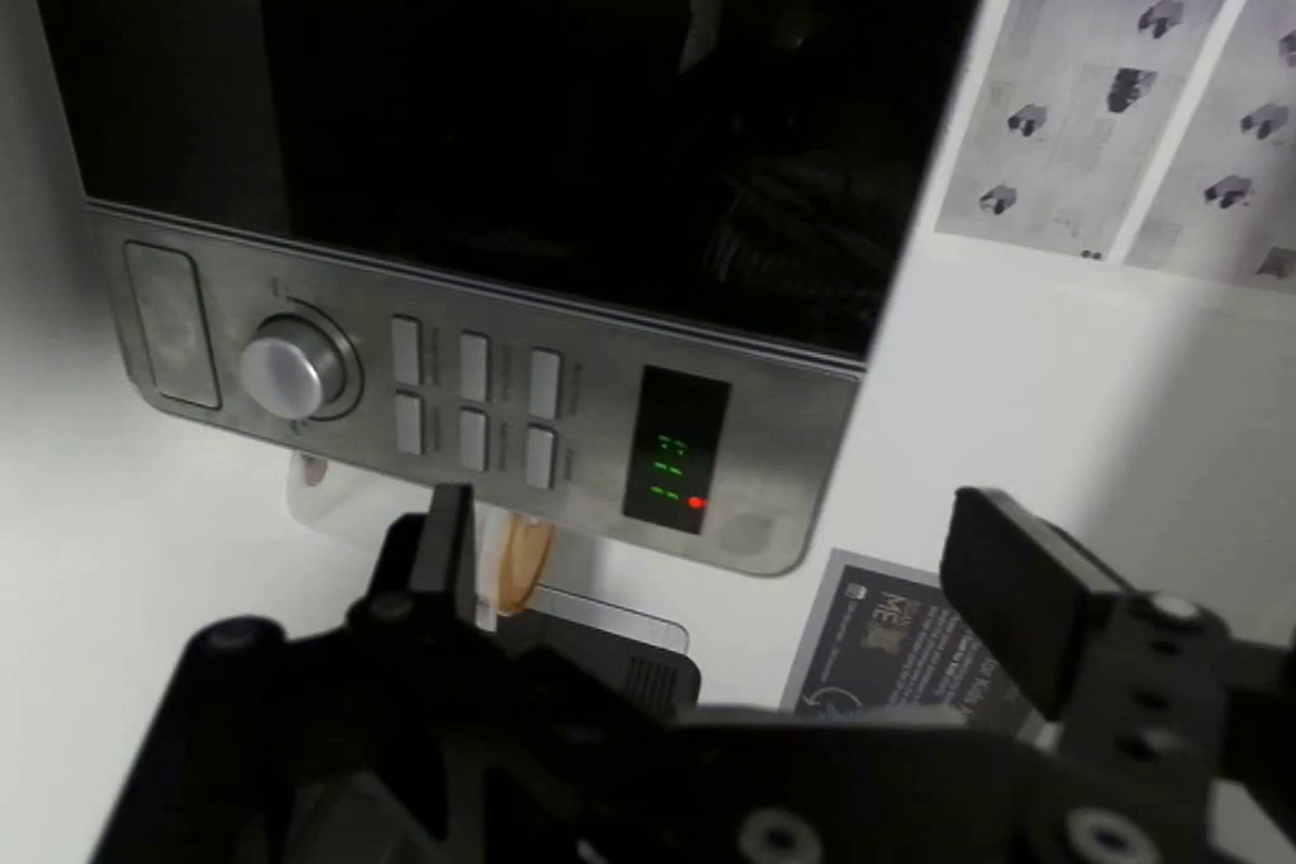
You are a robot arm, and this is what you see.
<question>Before the grasp: does the lit display at (676, 449) fit within a 3.8 centimeters grip aperture? (yes/no)</question>
<answer>Yes.</answer>
<question>The round knob at (290, 370) is how far from the camera in cm?</question>
<answer>28.3</answer>
<question>what is distance between the wide flat button at (175, 325) and the lit display at (676, 449)
In cm, please.</question>
<answer>16.9</answer>
